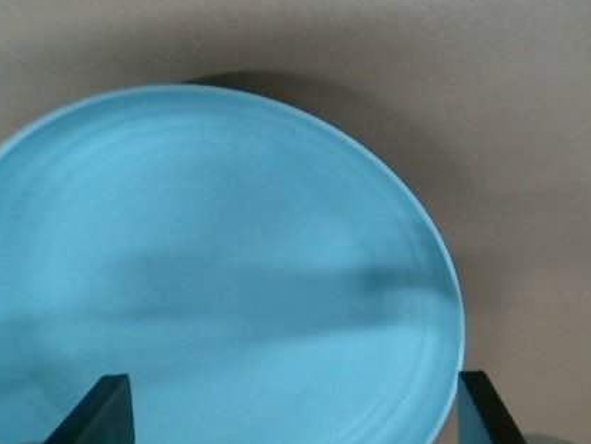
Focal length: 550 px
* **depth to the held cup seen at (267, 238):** Held cup not found.
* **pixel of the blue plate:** (193, 290)
